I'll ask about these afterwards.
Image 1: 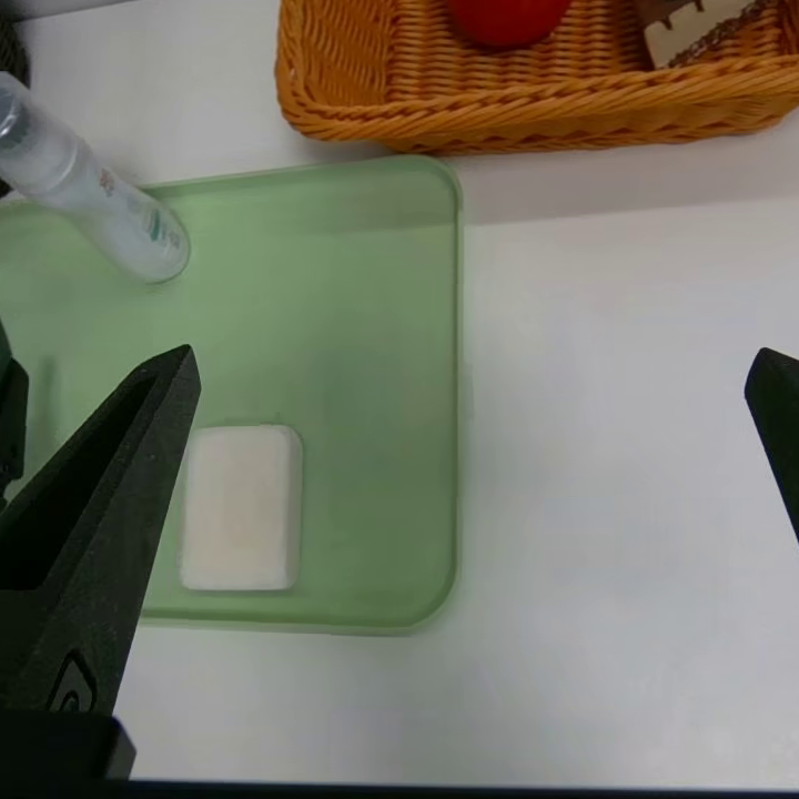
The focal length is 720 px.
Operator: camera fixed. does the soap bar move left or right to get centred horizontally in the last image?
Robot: right
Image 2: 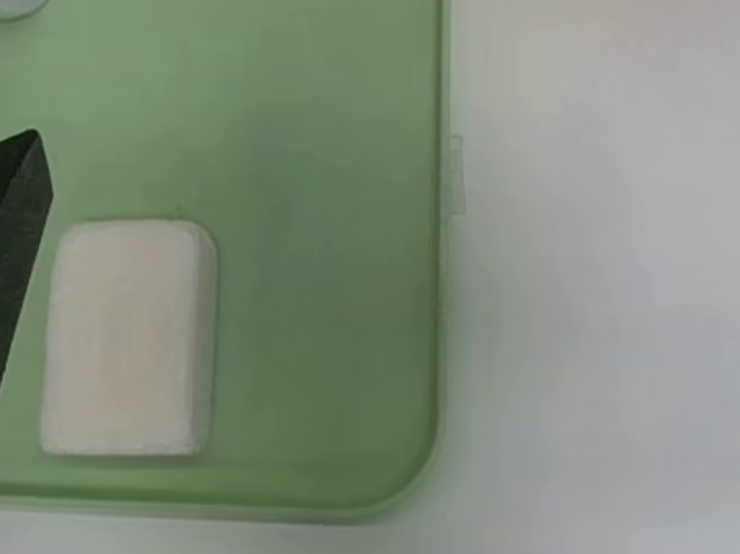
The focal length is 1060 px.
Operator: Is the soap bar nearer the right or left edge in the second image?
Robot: left
